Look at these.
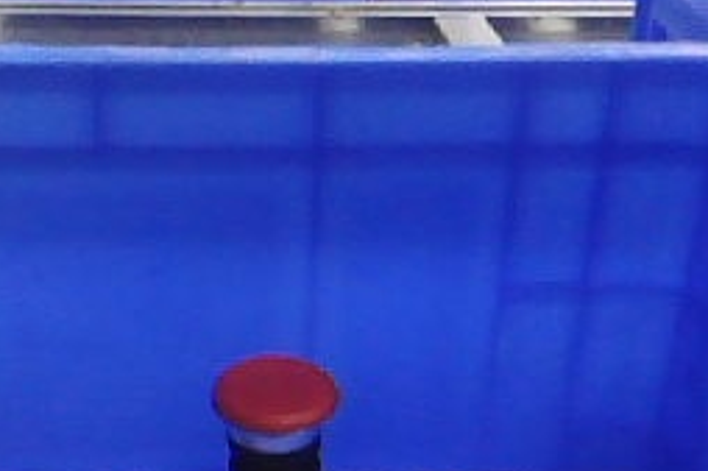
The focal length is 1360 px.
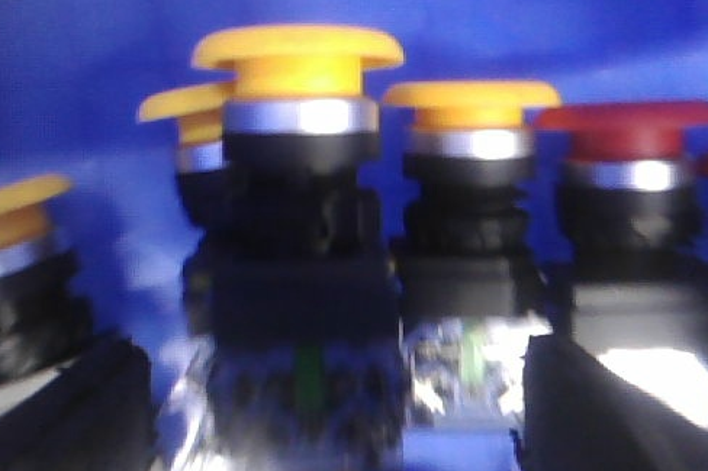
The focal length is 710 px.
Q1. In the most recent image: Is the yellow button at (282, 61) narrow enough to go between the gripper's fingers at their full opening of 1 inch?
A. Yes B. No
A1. A. Yes

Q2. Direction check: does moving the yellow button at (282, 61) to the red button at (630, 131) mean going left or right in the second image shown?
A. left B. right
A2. B. right

